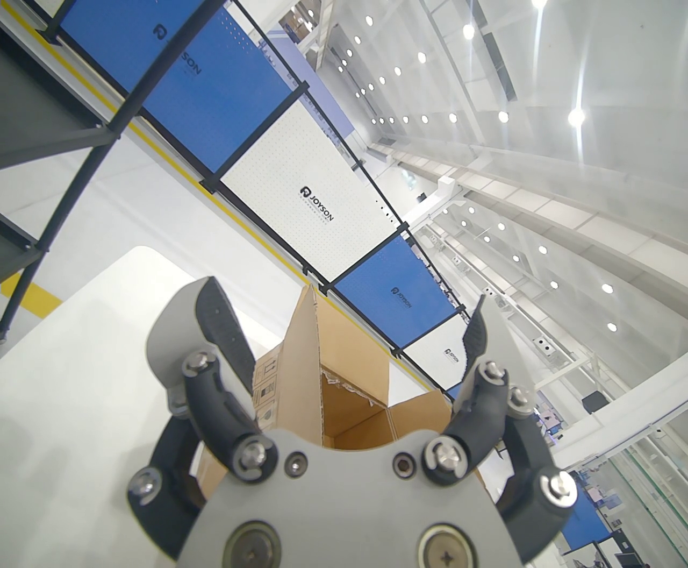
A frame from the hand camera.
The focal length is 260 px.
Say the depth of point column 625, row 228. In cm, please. 422.4
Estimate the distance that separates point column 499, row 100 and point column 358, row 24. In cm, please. 426.9
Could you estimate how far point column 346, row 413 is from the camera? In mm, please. 543
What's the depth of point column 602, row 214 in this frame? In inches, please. 183.5
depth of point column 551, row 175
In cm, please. 517.9
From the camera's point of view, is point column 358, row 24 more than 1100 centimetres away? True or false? False
